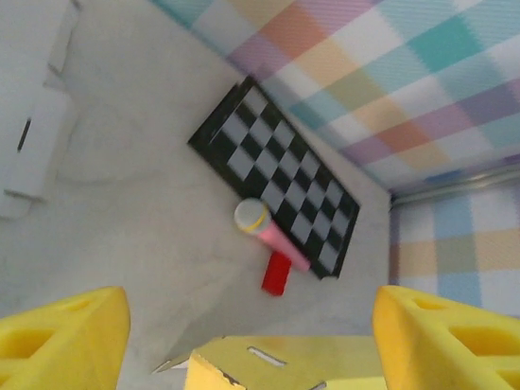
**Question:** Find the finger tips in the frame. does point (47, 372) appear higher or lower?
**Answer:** lower

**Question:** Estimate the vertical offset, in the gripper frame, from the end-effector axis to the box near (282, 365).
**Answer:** 15.4 cm down

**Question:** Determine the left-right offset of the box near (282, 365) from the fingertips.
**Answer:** 2.2 cm to the right

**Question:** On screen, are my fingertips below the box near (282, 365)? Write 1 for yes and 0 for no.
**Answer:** 0

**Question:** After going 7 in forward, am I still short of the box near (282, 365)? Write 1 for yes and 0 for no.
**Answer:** 0

